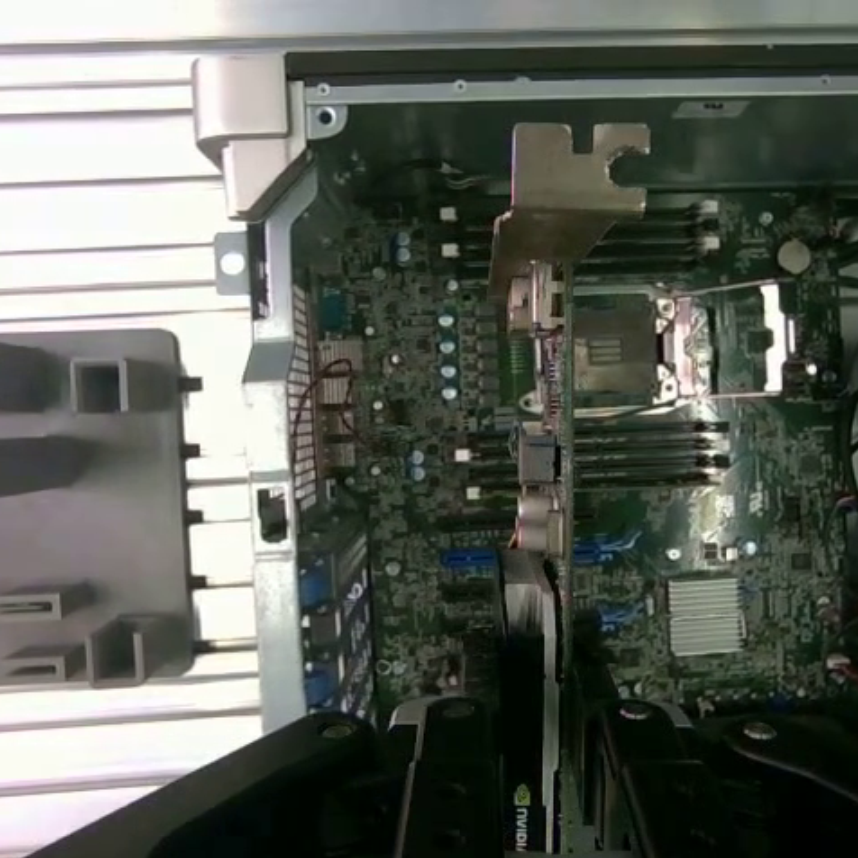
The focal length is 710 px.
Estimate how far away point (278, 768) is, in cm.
8.8
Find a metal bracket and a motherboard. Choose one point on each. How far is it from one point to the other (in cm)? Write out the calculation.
Metal bracket: at (247, 112), depth ≈ 25.5 cm
Motherboard: at (705, 352), depth ≈ 41.3 cm
Offset across the image ≈ 22.1 cm
Depth offset = 41.3 − 25.5 = 15.8 cm
Distance = √(offset across the image² + depth offset²) = √(22.1² + 15.8²) = 27.2 cm
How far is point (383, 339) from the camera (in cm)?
40.7
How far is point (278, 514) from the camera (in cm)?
26.2
